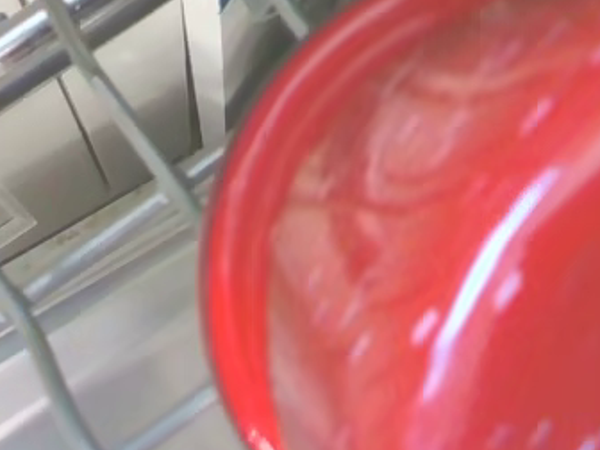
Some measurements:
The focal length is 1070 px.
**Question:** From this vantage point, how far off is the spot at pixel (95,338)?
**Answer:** 490 millimetres

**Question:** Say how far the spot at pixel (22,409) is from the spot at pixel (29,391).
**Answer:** 8 millimetres

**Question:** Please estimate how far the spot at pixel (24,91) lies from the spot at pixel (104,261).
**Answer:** 276 millimetres

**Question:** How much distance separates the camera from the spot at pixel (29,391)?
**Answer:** 473 millimetres

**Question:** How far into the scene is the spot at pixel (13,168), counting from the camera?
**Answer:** 520 millimetres

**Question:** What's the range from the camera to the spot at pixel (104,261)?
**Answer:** 491 millimetres

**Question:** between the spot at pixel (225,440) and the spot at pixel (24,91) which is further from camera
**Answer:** the spot at pixel (225,440)

